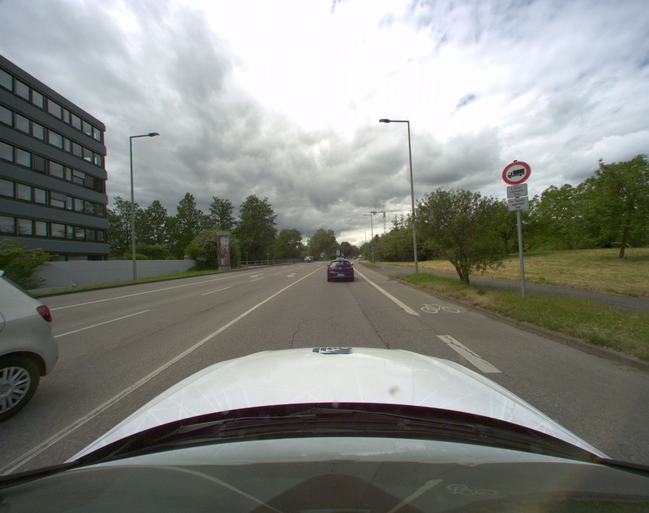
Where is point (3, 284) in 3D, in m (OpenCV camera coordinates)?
(-3.38, 0.30, 2.52)

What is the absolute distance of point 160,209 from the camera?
5629 centimetres

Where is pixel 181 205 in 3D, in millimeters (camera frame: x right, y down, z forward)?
(-33396, -10979, 54943)

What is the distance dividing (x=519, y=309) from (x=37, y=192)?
133 ft

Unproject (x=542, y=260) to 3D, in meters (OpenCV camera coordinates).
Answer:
(13.92, 0.36, 15.82)

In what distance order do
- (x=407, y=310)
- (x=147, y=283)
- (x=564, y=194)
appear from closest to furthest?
(x=407, y=310) < (x=147, y=283) < (x=564, y=194)

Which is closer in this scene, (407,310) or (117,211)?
(407,310)

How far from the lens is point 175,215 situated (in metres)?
55.5

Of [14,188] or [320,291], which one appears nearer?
[320,291]

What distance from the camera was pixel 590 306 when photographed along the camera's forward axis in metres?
5.08

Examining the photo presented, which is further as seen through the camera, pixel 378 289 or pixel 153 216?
pixel 153 216

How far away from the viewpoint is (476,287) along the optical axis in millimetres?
8846

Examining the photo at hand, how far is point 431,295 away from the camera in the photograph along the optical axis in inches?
368

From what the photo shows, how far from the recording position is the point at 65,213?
27.5 meters

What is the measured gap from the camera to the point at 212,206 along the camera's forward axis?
172 ft

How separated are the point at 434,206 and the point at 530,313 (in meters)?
4.73

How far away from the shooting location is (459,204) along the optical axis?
7.83 meters

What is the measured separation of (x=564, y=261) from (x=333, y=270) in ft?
44.7

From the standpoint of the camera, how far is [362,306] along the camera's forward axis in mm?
7509

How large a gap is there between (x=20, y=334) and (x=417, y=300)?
8618 mm

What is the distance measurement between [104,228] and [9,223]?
27.9ft

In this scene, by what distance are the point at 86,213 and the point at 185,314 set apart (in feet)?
117

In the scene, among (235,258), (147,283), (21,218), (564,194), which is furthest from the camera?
(235,258)
